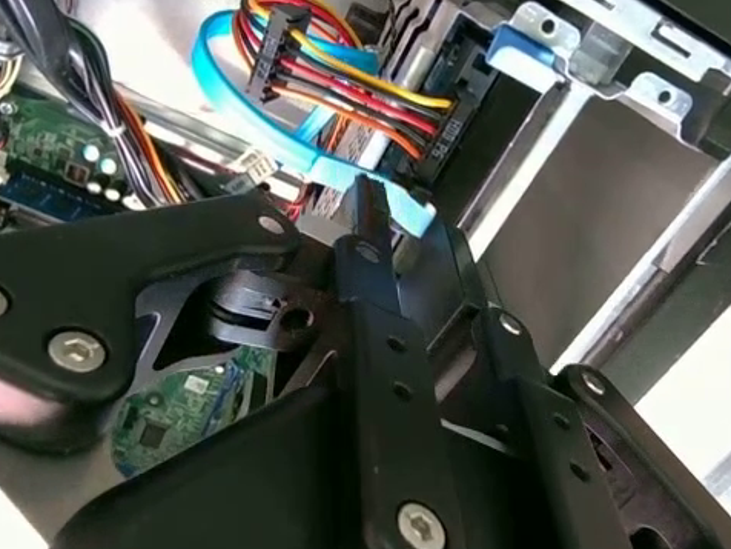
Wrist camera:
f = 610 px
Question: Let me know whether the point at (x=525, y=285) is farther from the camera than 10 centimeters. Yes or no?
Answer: Yes.

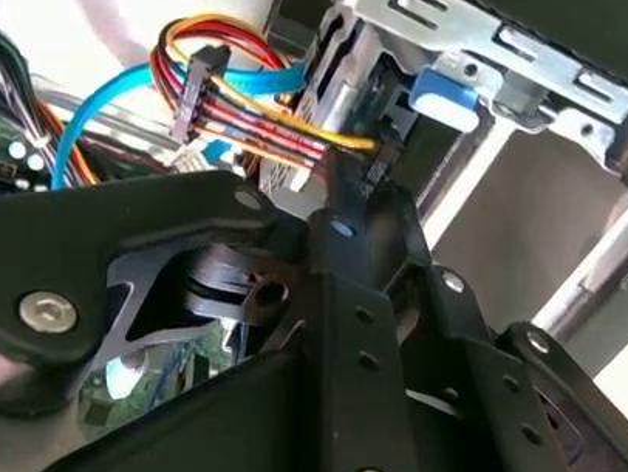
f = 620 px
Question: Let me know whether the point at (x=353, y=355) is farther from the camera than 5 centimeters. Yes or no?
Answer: Yes.

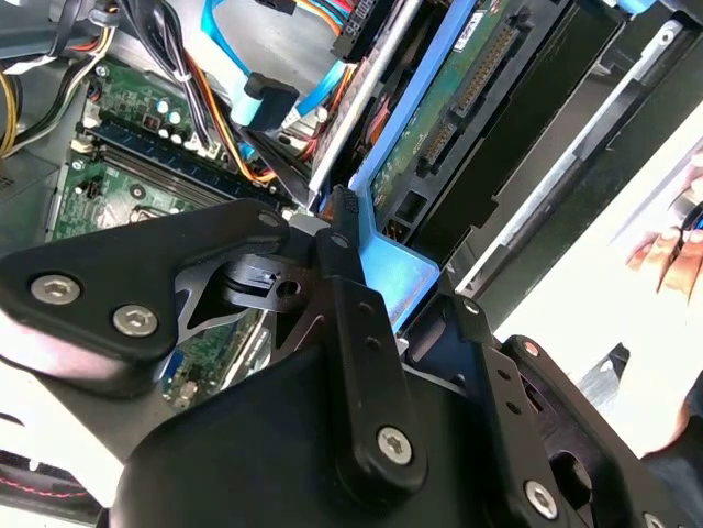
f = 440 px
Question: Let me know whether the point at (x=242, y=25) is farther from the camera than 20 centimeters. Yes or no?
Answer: Yes.

